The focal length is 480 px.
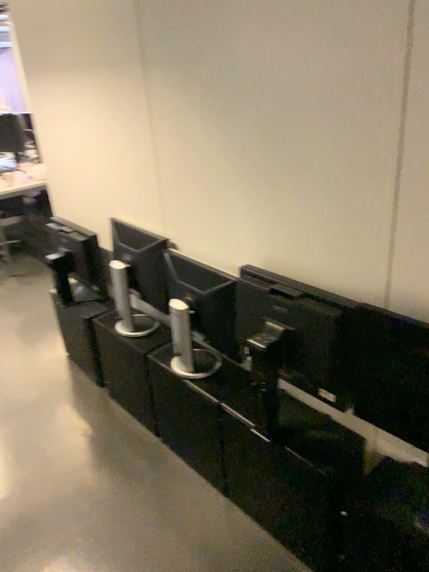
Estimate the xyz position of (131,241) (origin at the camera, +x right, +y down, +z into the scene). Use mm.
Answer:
(-359, -169, 2088)

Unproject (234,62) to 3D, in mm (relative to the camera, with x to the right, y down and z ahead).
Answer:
(62, -634, 1389)

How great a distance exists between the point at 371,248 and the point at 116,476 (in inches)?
56.8

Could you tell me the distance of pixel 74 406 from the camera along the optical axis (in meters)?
2.44

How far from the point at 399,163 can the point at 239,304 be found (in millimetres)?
678

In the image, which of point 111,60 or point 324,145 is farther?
point 111,60

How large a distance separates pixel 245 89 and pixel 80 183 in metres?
1.29

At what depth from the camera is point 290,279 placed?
1.49m

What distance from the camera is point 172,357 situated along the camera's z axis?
1911 millimetres

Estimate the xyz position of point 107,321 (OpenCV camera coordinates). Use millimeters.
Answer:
(-520, 206, 2328)

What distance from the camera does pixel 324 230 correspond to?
1348 millimetres

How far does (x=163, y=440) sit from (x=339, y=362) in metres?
1.13

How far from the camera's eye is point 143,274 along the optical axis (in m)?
2.03

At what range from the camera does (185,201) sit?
1800 millimetres

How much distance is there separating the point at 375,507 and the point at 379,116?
100cm

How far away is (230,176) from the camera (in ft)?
5.14

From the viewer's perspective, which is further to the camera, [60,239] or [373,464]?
[60,239]

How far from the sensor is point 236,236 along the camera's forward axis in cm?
165

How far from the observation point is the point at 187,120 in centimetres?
164

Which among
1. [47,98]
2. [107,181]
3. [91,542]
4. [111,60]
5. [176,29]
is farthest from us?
[47,98]

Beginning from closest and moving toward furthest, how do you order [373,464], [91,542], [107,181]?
[373,464] < [91,542] < [107,181]

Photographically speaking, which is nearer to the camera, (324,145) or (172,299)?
(324,145)

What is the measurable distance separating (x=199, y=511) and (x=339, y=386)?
2.75 ft
